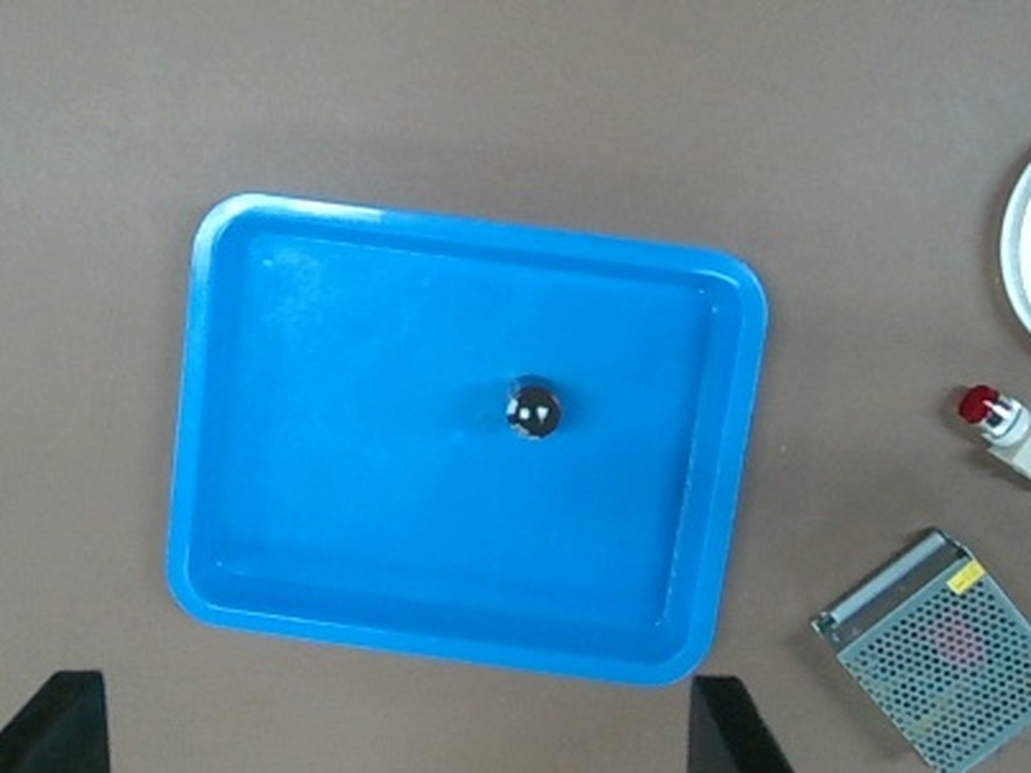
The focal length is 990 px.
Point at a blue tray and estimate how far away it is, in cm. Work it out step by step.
Position in the image: (401, 235)
Opposite edges: (179, 403), (741, 476)
Span in pixels = √((741 - 179)² + (476 - 403)²) = 567 px
True span ≈ 33.6 cm
Distance = focal length · true span / span in pixels = 990 · 33.6 / 567 = 58.7 cm
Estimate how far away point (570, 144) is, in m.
0.589
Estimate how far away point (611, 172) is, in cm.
59.1
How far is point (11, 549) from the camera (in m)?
0.632
